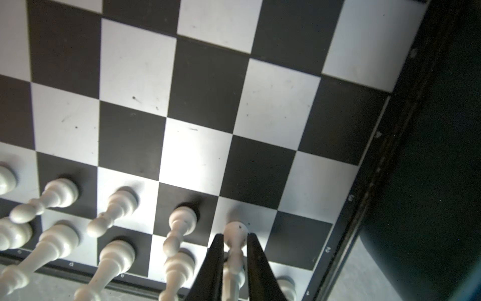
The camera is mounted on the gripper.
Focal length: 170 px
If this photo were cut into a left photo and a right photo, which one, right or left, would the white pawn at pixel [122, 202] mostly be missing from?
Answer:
right
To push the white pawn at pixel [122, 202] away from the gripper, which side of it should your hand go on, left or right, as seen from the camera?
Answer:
right
